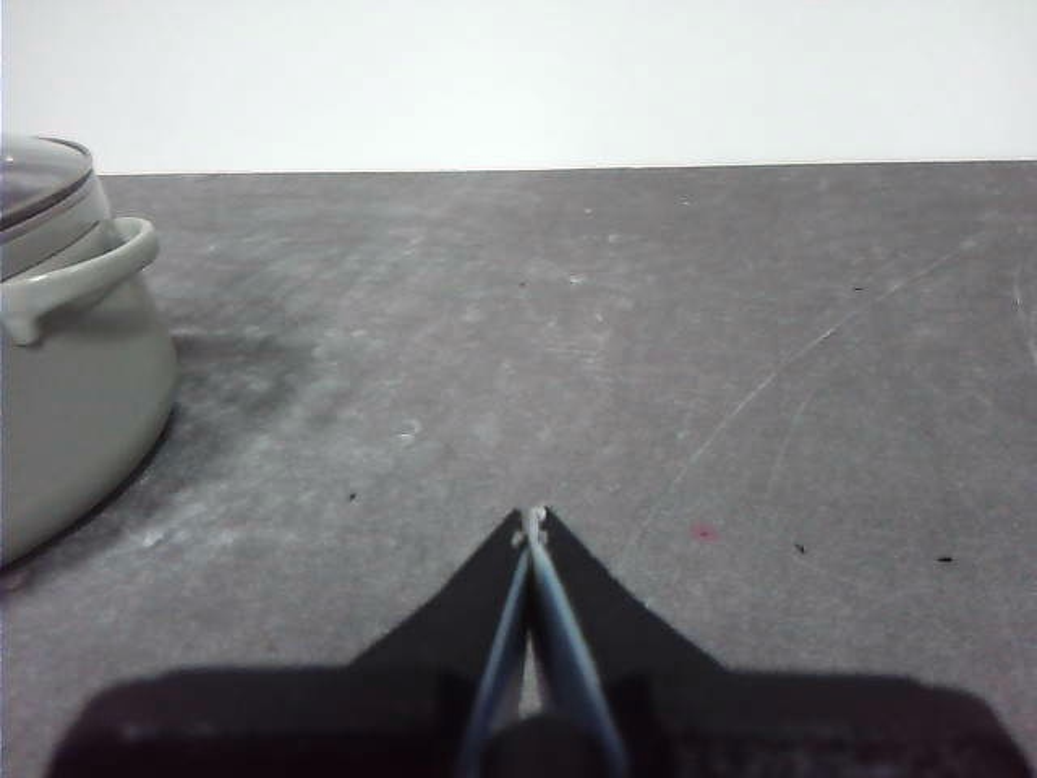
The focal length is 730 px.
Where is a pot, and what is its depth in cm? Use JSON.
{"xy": [75, 373], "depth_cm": 30.1}
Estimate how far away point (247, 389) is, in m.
0.428
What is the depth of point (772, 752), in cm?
5.2
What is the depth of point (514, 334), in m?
0.462
